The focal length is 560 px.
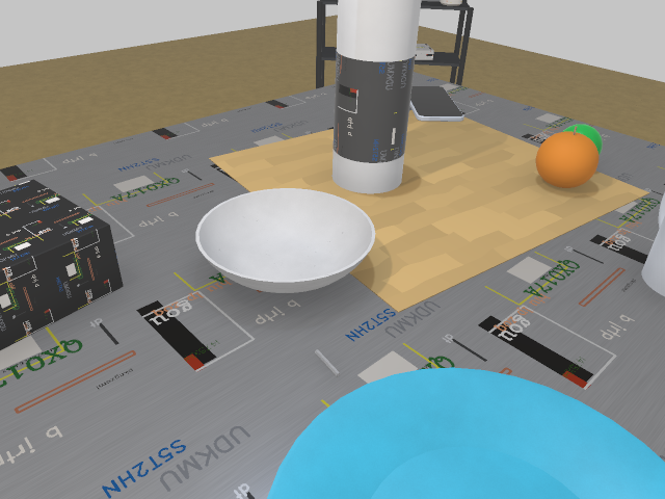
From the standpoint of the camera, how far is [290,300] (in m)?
0.49

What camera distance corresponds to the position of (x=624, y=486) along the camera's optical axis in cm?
33.7

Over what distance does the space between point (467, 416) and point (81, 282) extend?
0.33m

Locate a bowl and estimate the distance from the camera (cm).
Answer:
(285,239), 56.9 cm

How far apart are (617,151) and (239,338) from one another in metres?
0.64

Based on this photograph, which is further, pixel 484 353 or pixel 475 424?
pixel 484 353

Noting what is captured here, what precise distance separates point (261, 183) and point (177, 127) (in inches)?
9.03

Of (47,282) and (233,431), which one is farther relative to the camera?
(47,282)

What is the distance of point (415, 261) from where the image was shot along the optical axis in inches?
21.71

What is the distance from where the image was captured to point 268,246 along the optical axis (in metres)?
0.56

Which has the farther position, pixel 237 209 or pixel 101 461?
pixel 237 209

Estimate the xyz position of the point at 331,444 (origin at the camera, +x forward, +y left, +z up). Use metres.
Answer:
(0.351, 0.000, -0.123)

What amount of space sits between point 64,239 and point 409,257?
31.2cm

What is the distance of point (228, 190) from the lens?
2.186 ft

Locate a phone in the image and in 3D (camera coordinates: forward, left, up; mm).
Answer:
[433,105], at (919, -167, 237)

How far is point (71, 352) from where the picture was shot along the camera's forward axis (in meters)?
0.43

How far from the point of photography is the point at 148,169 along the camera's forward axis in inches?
27.82

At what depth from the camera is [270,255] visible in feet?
1.79

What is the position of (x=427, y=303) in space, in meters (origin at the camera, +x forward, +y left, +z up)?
(0.499, -0.085, -0.048)
